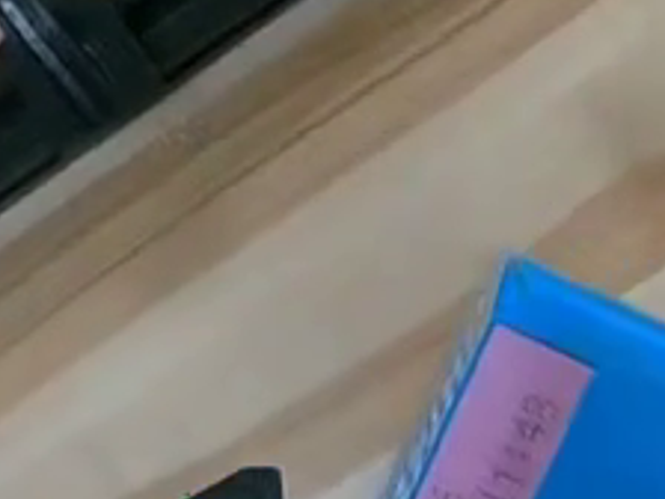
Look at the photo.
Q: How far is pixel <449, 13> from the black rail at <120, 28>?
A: 69 millimeters
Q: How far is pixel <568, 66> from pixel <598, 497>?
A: 141 millimeters
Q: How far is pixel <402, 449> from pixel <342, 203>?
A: 57 millimeters
